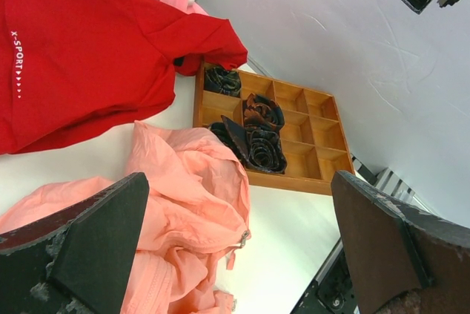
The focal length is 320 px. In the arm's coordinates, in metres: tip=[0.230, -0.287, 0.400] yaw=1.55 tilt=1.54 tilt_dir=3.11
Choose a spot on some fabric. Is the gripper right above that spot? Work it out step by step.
Fabric: at (75, 41)
Where the gripper would land: (148, 302)
Gap right in the image ≈ -0.170 m
Gap up in the image ≈ 0.323 m
Image right, in the arm's axes = (cos(yaw), sin(yaw)) = (cos(1.55), sin(1.55)) = (0.021, 1.000)
Image up, in the arm's axes = (-sin(yaw), cos(yaw)) = (-1.000, 0.021)
Move = gap right * image right + gap up * image up = -0.170 * (0.021, 1.000) + 0.323 * (-1.000, 0.021) = (-0.327, -0.163) m
New position = tip + move = (0.230, -0.287) + (-0.327, -0.163) = (-0.097, -0.450) m
Length of the move = sqrt((-0.327)^2 + (-0.163)^2) = 0.365 m
Lined up (within 0.02 m)? 0.365 >= 0.02, so no
